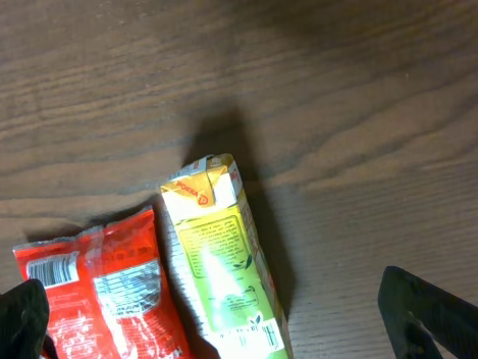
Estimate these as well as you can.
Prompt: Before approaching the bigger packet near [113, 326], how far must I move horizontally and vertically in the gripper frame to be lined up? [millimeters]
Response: Left 60 millimeters and down 105 millimeters.

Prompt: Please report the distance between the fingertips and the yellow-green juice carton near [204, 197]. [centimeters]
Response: 8.2 centimeters.

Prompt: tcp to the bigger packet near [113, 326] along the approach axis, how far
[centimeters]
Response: 8.5 centimeters.

